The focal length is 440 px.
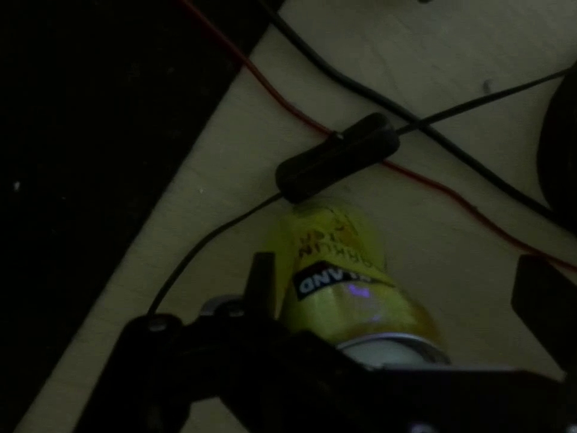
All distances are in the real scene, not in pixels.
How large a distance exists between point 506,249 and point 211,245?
0.558 feet

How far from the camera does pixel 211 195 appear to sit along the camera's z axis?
238 mm

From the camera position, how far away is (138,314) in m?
0.26

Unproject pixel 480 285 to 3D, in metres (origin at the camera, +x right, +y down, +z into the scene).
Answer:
(0.116, 0.042, 0.259)

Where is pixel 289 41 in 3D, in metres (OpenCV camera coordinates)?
(0.001, -0.083, 0.209)

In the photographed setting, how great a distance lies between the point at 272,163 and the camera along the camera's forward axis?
0.23 m

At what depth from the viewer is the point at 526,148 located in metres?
0.23

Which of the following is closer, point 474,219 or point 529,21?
point 529,21

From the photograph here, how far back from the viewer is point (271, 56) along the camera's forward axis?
0.699 feet

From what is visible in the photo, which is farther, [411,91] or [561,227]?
[561,227]

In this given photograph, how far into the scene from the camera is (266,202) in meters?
0.24

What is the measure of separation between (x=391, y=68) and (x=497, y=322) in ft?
0.56

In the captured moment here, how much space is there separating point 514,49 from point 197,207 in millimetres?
180

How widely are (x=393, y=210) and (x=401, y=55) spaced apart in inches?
3.18

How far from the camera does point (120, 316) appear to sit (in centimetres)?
26.2

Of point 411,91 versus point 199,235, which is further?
point 199,235

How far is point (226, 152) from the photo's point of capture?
0.754 feet

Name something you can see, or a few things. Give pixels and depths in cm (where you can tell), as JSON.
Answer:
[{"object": "yellow can", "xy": [345, 288], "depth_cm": 14.9}, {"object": "cable switch", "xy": [338, 157]}]
